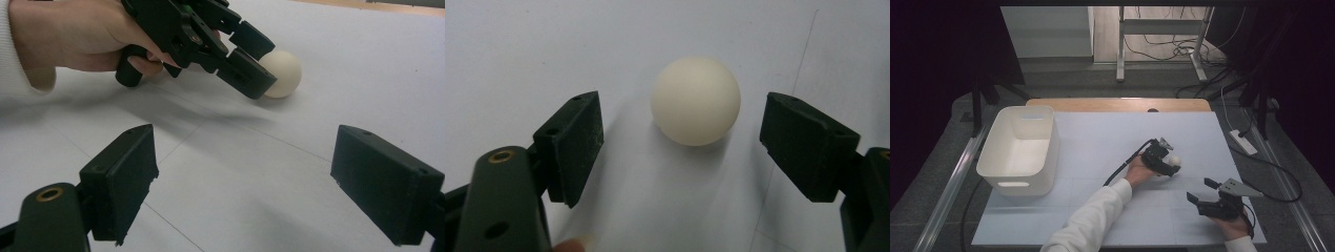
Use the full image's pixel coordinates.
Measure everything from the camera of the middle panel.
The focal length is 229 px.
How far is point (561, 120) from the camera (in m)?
0.07
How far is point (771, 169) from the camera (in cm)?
11.6
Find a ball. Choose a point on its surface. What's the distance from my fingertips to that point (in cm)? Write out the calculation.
Where the fingertips would meet: at (677, 116), depth: about 10.8 cm
Ball: at (696, 100), depth: about 8.5 cm
Forward = object depth - fingertip depth = 8.5 - 10.8 = -2.3 cm
Right of the fingertips: about 0.6 cm
Down from the fingertips: about -0.5 cm
Total distance = sqrt(forward^2 + right^2 + down^2) = sqrt((-2.3)^2 + 0.6^2 + (-0.5)^2) = 2.4 cm
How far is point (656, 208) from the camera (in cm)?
9.9
